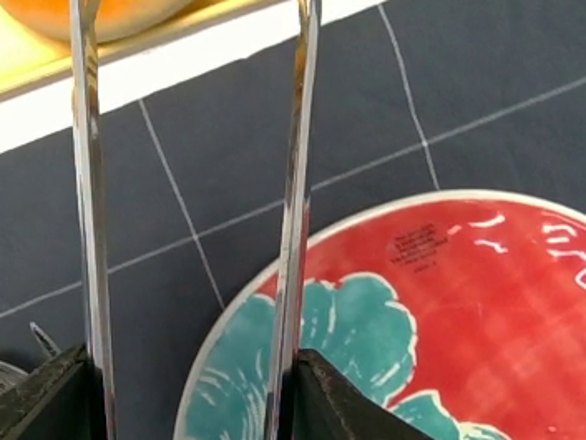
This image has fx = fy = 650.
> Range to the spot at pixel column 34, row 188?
247 millimeters
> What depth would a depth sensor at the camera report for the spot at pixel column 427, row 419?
269 millimeters
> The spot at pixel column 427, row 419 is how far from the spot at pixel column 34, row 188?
184 millimeters
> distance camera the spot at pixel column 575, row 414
275 millimeters
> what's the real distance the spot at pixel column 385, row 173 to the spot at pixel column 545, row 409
118 millimeters
